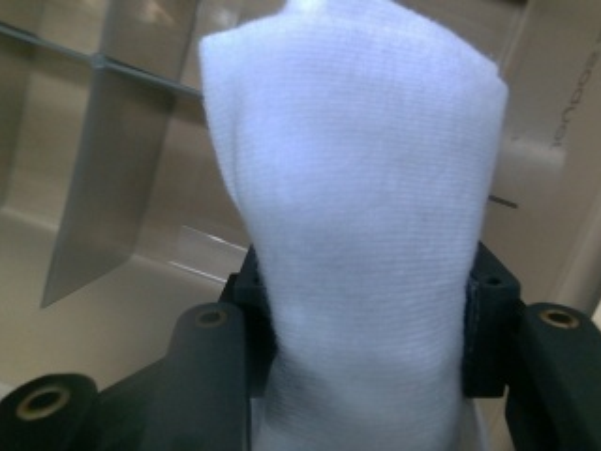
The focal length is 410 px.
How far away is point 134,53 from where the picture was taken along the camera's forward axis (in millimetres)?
122

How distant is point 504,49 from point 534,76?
0.028m

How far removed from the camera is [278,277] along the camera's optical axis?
6.2 centimetres

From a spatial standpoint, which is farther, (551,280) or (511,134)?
(511,134)

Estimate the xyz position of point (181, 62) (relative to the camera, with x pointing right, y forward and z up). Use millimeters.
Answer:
(-44, 153, 60)

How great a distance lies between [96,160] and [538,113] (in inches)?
5.01

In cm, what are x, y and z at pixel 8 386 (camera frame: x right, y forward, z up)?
(-6.6, 9.5, -3.6)

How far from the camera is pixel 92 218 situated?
0.436 feet

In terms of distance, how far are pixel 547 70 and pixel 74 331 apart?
0.154 m

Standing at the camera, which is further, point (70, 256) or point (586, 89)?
point (70, 256)

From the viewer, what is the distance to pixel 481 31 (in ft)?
0.461

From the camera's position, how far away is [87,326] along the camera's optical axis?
0.404 feet

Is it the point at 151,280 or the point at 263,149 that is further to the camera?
the point at 151,280

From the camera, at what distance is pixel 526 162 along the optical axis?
106 millimetres

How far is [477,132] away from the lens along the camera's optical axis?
0.199ft

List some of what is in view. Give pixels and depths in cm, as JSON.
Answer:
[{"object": "folded white cloth", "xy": [357, 188], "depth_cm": 5.6}]

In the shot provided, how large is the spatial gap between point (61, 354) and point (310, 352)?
79 millimetres

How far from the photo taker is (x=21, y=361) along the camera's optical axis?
0.103 meters
